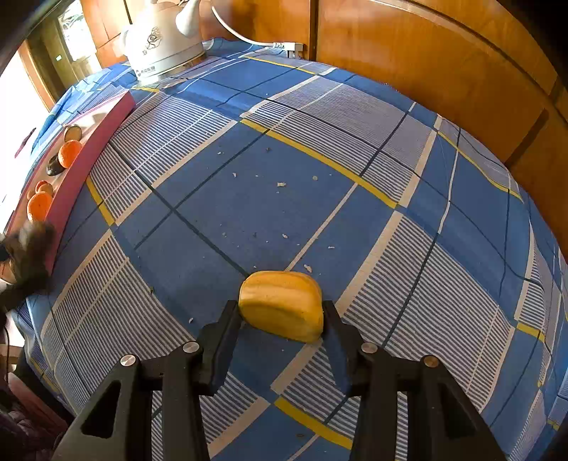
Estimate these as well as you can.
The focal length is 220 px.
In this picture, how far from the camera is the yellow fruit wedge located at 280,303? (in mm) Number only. 100
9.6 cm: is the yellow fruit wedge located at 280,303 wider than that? No.
